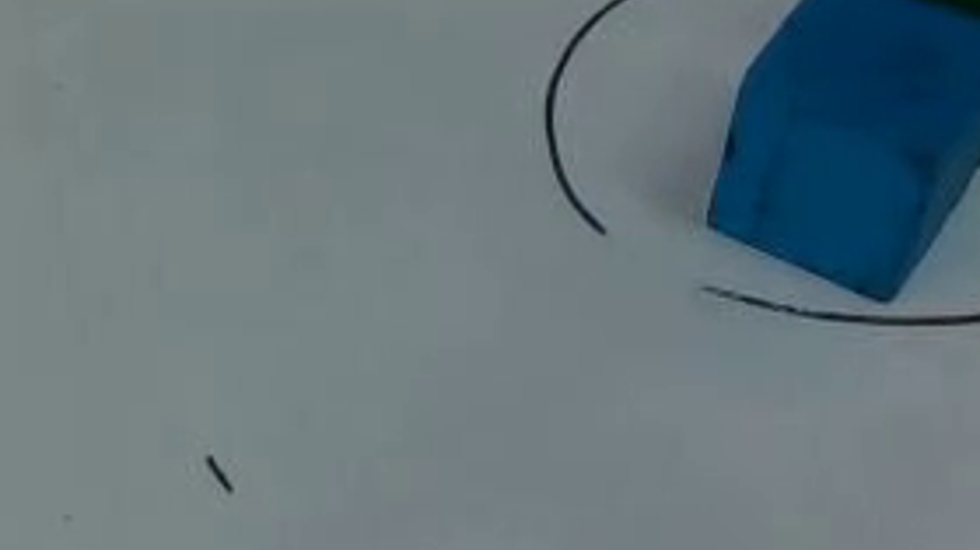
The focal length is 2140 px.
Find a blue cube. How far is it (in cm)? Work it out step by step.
Pixel: (869, 103)
Opposite edges: (799, 263), (915, 1)
Size in pixels = √((915 − 799)² + (263 − 1)²) = 287 px
True size ≈ 6.5 cm
Depth = focal length × true size ÷ size in pixels = 2140 × 6.5 ÷ 287 = 48.5 cm
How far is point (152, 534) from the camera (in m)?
0.475
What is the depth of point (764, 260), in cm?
52.5
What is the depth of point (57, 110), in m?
0.565
